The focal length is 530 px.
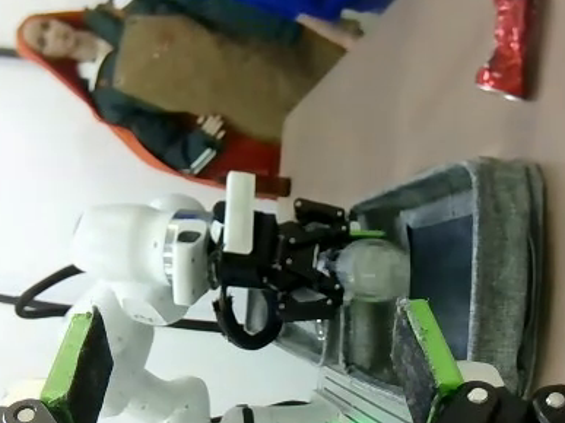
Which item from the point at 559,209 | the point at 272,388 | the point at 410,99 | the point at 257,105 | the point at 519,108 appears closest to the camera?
the point at 559,209

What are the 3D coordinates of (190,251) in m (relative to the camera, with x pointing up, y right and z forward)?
(-0.039, -0.088, 0.509)

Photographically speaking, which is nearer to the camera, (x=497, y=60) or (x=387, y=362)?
(x=497, y=60)

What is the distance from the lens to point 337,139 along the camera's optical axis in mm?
1035

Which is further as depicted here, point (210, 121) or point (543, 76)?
point (210, 121)

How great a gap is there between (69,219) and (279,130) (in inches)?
29.76

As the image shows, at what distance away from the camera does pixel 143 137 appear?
162.7 cm

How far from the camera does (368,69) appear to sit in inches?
35.55

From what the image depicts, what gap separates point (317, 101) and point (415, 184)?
698mm

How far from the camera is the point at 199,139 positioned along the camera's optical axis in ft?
5.474

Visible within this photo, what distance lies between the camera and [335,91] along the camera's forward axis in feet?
3.548

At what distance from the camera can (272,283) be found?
21.42 inches

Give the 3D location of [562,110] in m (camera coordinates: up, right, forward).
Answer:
(0.084, 0.249, 0.420)

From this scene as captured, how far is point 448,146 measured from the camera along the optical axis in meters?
0.616

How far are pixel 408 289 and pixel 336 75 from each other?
0.571 meters

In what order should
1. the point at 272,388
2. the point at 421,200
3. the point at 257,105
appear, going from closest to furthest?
the point at 421,200
the point at 257,105
the point at 272,388

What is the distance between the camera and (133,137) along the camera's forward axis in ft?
5.325

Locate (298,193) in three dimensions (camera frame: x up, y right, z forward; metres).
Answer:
(0.044, 0.039, 1.285)

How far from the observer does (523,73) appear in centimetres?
45.4

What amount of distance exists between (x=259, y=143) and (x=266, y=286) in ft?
3.921

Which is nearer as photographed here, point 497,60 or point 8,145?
point 497,60

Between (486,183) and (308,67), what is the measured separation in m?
1.207

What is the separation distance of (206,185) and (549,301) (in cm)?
141.5
